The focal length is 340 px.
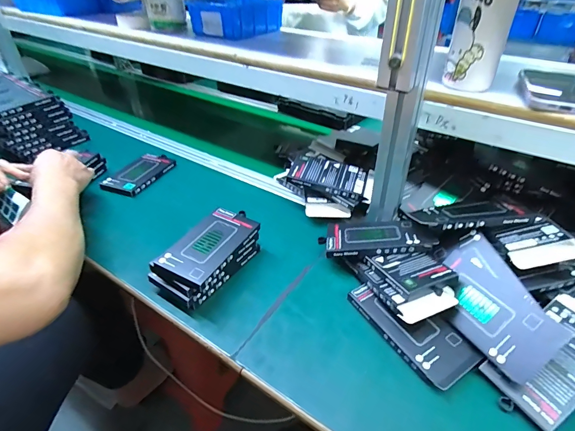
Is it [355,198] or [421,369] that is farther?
[355,198]

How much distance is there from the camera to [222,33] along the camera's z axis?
696mm

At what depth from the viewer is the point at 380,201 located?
0.53 metres

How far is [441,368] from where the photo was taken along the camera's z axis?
0.37 m

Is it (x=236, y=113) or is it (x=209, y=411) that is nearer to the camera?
(x=209, y=411)

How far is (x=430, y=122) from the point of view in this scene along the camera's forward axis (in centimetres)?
46.2

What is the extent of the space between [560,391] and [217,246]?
41.4cm

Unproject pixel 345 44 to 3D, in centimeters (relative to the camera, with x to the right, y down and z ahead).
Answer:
(21.0, -61.4, 120.0)

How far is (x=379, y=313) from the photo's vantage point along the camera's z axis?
1.417 feet

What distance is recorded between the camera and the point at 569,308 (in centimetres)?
38.7

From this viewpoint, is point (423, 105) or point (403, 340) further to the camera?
point (423, 105)

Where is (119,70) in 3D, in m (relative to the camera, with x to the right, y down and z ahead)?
(-0.614, -0.533, 1.276)

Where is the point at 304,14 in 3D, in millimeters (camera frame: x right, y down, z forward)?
(58, -688, 1145)

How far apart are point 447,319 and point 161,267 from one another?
362 mm

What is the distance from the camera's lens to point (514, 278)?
0.41m

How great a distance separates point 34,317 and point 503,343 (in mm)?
491

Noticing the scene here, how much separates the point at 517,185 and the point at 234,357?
50.0 cm

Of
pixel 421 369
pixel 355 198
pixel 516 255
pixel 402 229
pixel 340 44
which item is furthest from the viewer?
pixel 340 44

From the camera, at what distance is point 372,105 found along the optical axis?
504 mm

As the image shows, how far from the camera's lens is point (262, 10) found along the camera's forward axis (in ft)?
2.35

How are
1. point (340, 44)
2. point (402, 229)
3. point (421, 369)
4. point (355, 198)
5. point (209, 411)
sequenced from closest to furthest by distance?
1. point (421, 369)
2. point (402, 229)
3. point (355, 198)
4. point (209, 411)
5. point (340, 44)

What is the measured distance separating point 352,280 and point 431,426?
0.19 metres

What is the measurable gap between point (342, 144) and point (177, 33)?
0.46 metres
